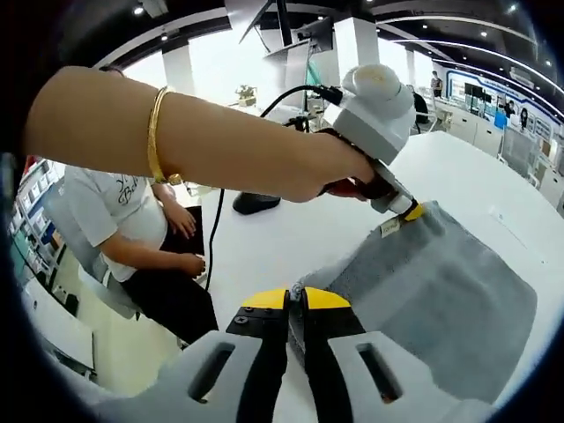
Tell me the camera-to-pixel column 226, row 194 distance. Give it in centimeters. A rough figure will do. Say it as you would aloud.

forty-three centimetres

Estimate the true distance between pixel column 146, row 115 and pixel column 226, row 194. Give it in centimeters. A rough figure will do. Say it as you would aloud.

thirty-six centimetres

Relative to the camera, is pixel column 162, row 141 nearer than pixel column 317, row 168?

yes

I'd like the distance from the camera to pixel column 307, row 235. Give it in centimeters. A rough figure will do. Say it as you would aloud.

thirty centimetres

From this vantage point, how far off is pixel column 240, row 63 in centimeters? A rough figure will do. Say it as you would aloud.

two hundred seventy-four centimetres

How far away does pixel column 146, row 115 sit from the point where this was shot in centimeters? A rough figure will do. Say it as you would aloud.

eight centimetres

